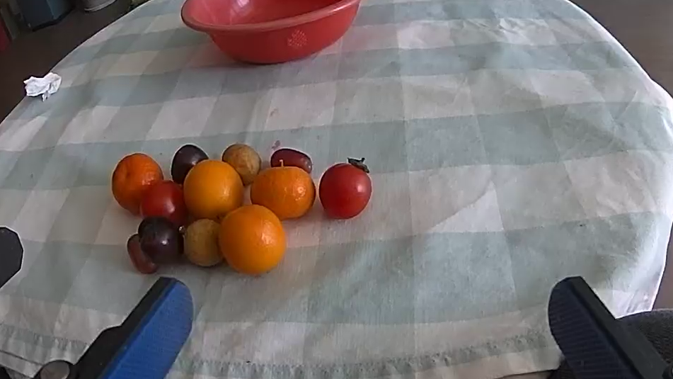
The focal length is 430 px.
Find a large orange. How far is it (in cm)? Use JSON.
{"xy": [252, 239], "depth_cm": 21.8}
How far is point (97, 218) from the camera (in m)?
0.270
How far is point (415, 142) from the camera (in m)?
0.303
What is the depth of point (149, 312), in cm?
8.4
